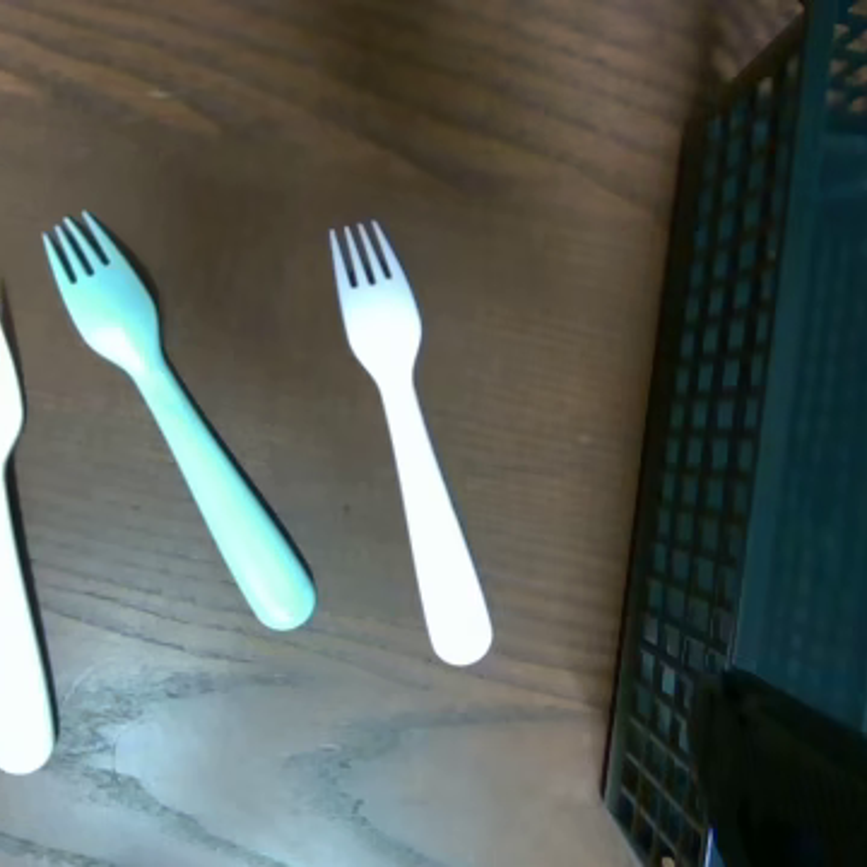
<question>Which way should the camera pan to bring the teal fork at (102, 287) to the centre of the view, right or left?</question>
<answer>left</answer>
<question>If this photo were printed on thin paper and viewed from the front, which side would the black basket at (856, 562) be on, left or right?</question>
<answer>right</answer>
